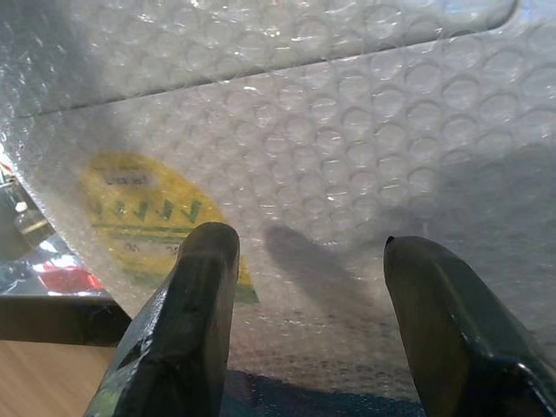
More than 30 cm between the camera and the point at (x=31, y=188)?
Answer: No
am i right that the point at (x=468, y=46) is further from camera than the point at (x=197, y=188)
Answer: No
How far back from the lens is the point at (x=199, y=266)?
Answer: ~7.4 cm
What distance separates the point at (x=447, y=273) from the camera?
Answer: ~7.6 cm
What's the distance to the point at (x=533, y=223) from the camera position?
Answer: ~10.0 cm
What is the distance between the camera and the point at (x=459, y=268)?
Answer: ~8.0 cm
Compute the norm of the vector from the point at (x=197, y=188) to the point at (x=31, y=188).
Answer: ~9.8 cm
